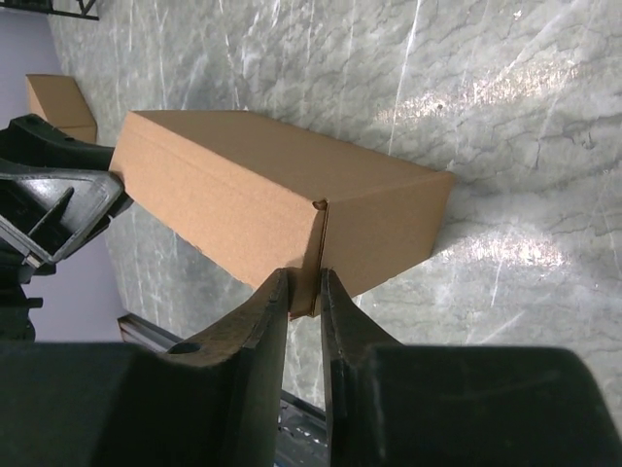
From the fingertips, how far forward (along the gripper axis) is the box at (264,194)?
[A] 2.6 centimeters
[B] 10.9 centimeters
[C] 4.2 centimeters
[D] 6.8 centimeters
A
How big is the sideways gap from the hand to the box at (264,194), and which way?
Left by 1.6 centimeters
